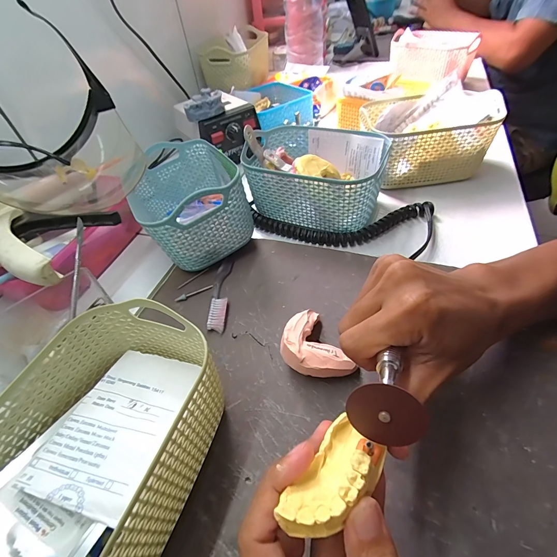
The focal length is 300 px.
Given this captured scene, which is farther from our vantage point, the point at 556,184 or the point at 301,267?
the point at 556,184

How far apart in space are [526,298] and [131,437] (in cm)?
28.4

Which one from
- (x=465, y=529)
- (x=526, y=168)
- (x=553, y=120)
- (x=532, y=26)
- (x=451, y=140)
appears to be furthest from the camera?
(x=526, y=168)

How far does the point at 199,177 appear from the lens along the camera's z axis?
0.436 metres

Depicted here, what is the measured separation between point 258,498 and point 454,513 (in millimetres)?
140

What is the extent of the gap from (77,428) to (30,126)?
2.237 ft

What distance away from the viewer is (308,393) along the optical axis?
251 millimetres

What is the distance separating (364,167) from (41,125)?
65.9 centimetres

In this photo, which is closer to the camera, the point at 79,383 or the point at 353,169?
the point at 79,383

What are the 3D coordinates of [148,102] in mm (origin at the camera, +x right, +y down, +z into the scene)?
(-238, -322, 557)

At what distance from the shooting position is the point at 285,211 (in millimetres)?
379

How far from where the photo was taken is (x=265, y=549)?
0.412 ft

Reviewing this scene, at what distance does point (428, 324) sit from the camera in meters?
0.165

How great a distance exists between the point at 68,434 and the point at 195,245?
188mm

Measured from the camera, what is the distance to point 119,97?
542 millimetres

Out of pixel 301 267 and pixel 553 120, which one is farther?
pixel 553 120

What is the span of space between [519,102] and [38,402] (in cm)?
122.8

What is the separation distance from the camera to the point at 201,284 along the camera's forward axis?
345 mm

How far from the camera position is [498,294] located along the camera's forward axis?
0.692 ft

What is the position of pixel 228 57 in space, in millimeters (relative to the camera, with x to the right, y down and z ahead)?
(-97, -429, 589)

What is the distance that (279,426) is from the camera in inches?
9.29

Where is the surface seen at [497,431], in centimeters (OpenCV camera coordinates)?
(15.7, 11.0, 21.8)

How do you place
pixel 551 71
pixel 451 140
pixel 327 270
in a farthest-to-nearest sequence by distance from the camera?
pixel 551 71, pixel 451 140, pixel 327 270
